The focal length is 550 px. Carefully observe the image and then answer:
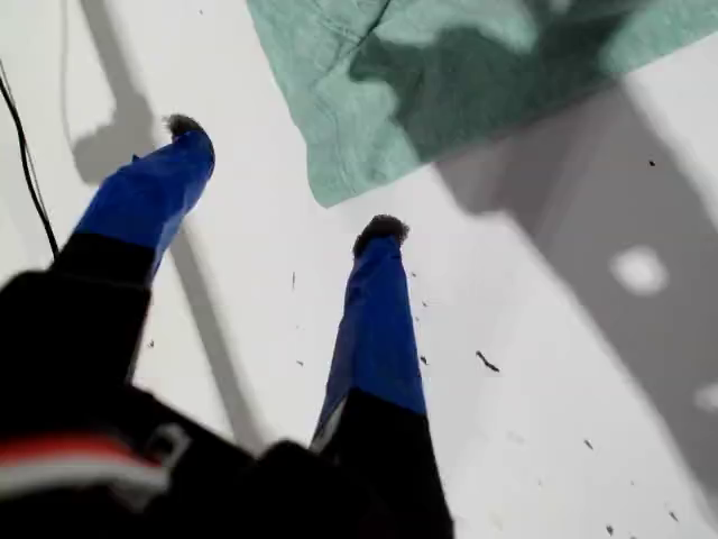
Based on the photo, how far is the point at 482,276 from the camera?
20.8cm

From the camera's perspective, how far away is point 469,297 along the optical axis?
215 millimetres

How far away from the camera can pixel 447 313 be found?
22.5cm
